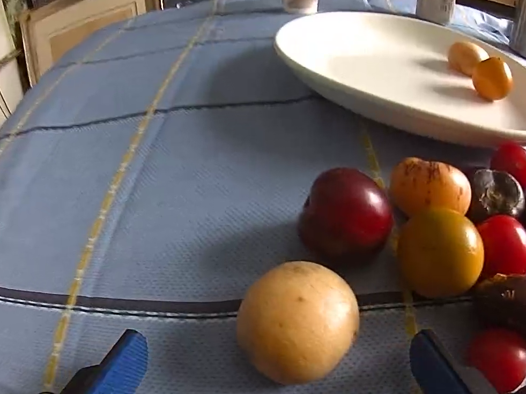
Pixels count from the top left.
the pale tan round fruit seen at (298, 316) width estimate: 4.2 centimeters.
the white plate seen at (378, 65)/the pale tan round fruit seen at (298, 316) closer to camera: The pale tan round fruit.
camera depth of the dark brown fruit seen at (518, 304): 9.3 centimeters.
